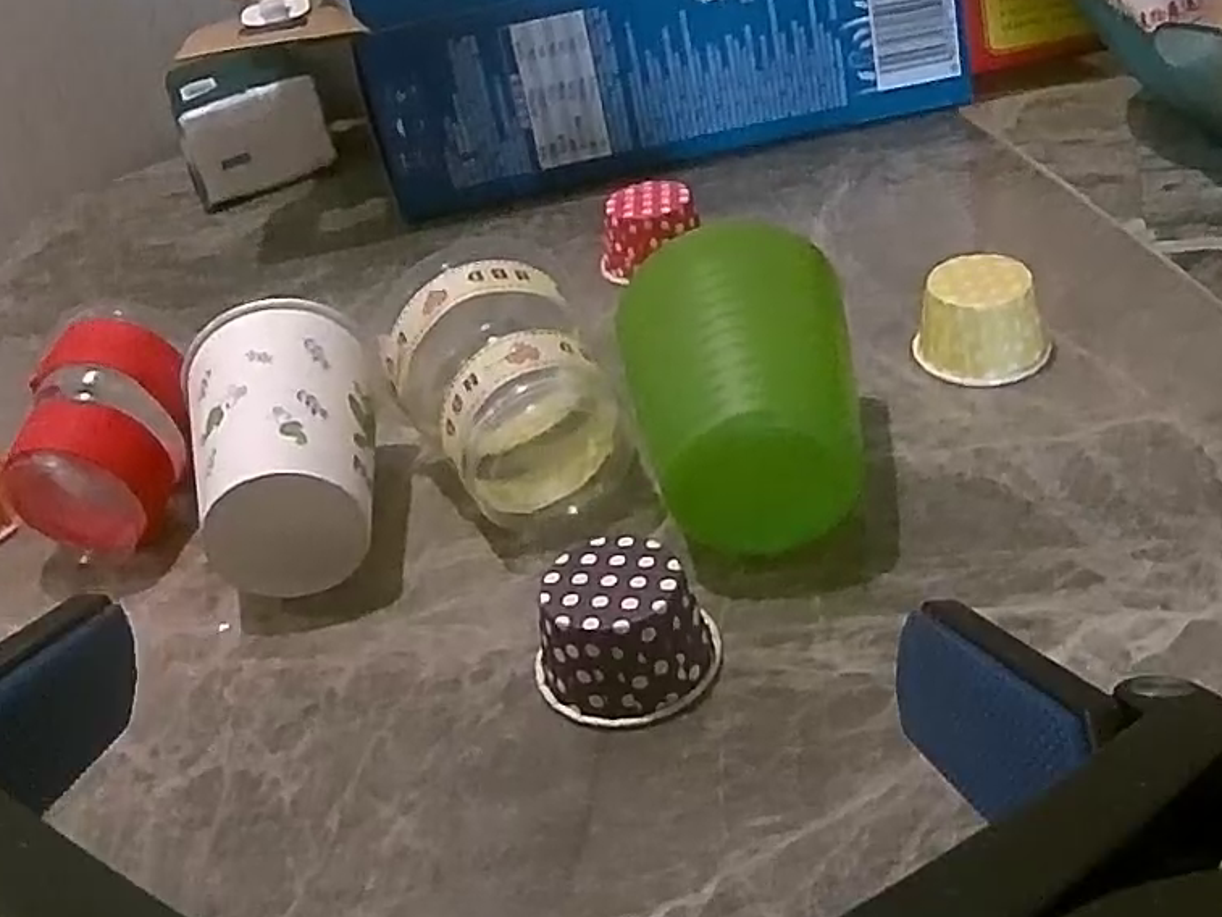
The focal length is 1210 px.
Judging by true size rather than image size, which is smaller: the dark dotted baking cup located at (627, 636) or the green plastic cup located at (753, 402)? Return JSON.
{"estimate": "dark dotted baking cup"}
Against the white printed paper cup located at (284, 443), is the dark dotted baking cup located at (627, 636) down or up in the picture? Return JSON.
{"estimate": "down"}
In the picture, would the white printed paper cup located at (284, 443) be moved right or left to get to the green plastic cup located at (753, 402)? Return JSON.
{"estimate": "right"}
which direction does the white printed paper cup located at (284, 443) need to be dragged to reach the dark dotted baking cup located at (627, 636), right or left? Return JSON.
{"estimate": "right"}
